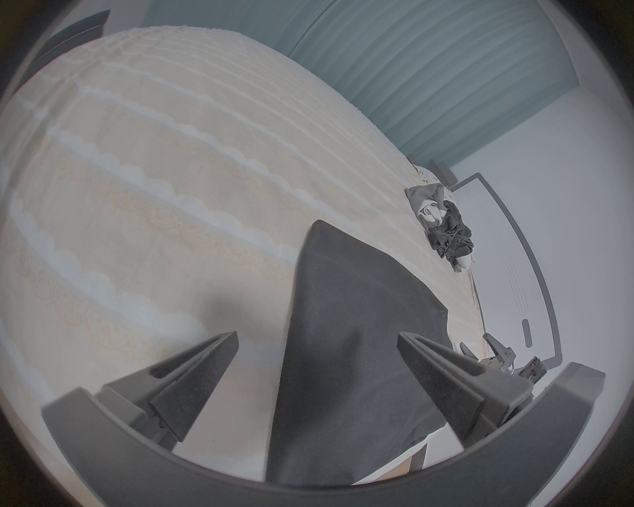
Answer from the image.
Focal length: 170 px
Distance of point column 292, row 218 from the lens?
=> 162 millimetres.
Distance of point column 220, row 322 from the lens?
=> 91 millimetres.
Distance of point column 333, row 384 from the lens?
=> 104 millimetres.
Distance of point column 343, row 231 from the lens?
=> 190 millimetres.
Distance of point column 368, row 276 from the lens?
=> 175 millimetres.
Distance of point column 415, row 136 from the lens?
=> 1191 millimetres.
